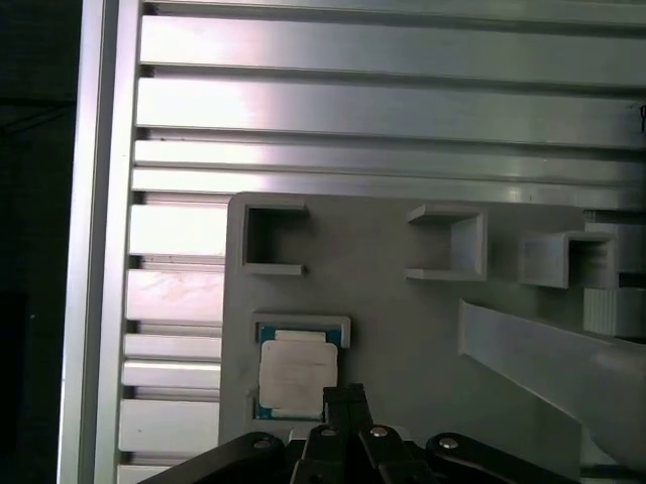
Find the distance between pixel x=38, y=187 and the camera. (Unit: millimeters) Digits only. 1085
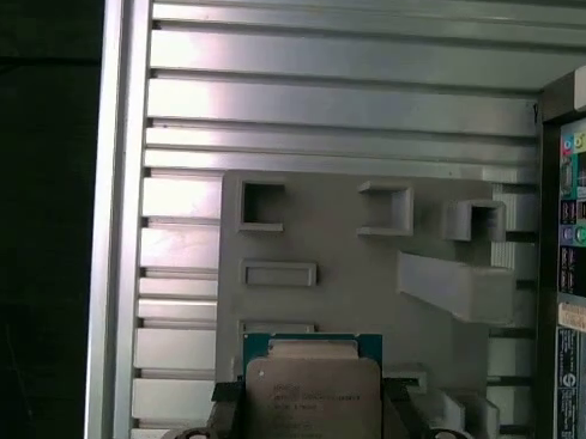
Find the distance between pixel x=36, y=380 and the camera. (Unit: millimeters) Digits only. 1182
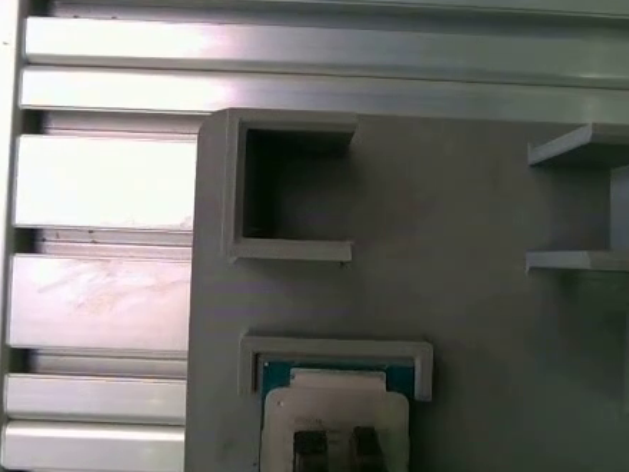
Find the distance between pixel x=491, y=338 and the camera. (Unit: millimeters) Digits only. 184
